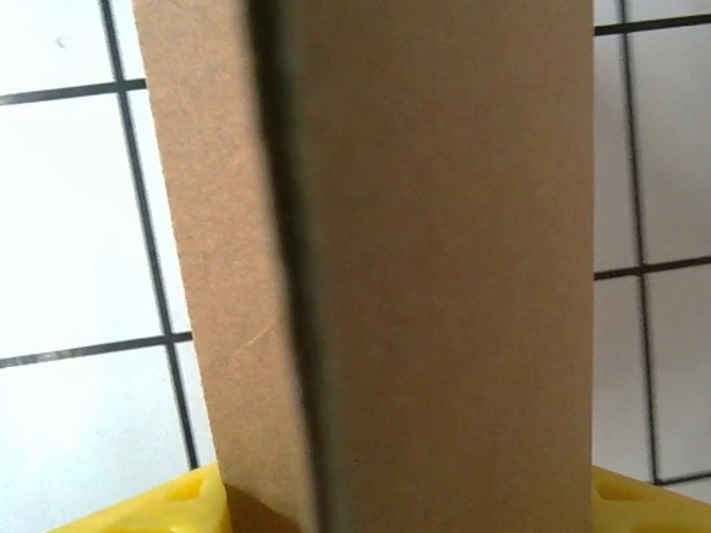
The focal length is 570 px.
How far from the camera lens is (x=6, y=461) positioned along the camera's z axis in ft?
0.78

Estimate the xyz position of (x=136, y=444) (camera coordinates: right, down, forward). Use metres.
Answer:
(-0.091, 0.074, 0.240)

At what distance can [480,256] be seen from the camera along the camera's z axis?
6.2cm

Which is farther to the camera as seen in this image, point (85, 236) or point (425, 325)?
point (85, 236)

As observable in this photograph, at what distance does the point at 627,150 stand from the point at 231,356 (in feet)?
0.71

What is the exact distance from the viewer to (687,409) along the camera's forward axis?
244mm

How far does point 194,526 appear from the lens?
0.07 m

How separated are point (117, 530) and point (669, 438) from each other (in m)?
0.25

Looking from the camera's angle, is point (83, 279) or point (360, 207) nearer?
point (360, 207)

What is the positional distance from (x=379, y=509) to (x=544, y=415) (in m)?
0.02

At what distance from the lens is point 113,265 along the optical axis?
0.23 m

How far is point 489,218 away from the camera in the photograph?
2.42 inches

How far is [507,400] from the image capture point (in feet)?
0.22

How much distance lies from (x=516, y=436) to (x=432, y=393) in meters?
0.01

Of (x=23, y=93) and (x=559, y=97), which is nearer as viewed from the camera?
(x=559, y=97)

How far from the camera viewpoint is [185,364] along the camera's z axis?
23.8cm

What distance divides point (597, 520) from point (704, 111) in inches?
8.74

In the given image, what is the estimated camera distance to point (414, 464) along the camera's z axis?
2.50 inches

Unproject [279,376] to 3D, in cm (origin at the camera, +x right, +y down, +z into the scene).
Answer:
(-0.8, 1.2, 6.3)

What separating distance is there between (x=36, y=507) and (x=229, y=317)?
0.759 feet

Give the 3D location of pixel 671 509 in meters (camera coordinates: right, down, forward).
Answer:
(0.040, 0.031, 0.069)
